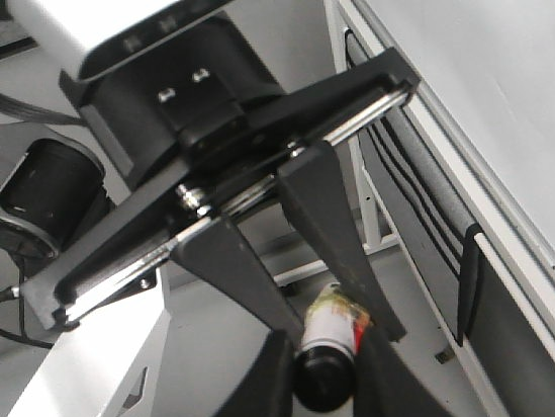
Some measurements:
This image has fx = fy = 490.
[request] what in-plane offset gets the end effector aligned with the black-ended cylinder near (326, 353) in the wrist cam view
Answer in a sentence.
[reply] Move the gripper 0.0 inches to the left and 0.5 inches up.
